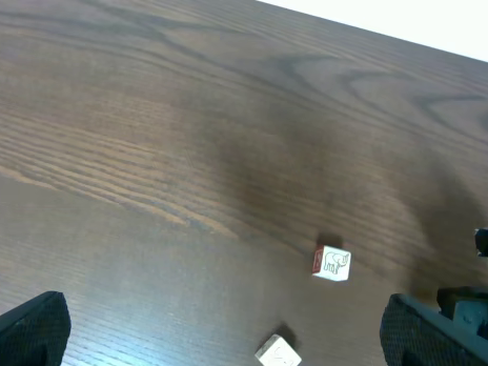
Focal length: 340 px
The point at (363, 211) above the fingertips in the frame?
yes
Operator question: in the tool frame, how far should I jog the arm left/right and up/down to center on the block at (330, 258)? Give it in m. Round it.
right by 0.12 meters, down by 0.15 meters
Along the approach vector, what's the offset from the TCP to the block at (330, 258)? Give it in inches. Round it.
9 inches
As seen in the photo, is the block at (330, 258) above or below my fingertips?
above
